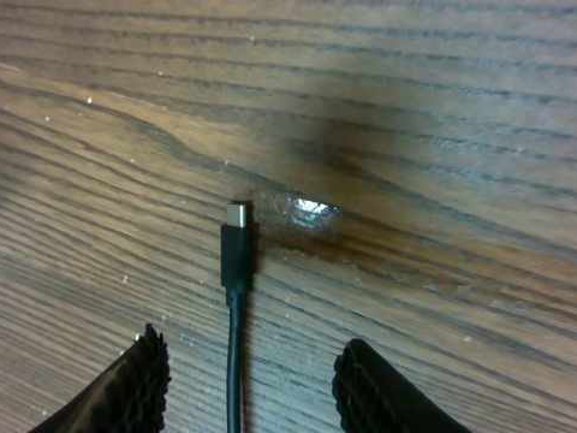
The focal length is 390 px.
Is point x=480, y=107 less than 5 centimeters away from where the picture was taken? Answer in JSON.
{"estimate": false}
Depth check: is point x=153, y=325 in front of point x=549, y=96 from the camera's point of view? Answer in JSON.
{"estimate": false}
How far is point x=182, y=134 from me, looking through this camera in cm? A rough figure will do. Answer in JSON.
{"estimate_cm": 13}
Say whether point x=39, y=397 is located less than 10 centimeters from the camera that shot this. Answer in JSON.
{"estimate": false}
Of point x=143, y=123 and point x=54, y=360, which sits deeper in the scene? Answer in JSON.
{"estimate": "point x=54, y=360"}
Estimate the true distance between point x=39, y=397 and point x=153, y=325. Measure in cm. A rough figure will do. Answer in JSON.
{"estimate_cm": 7}
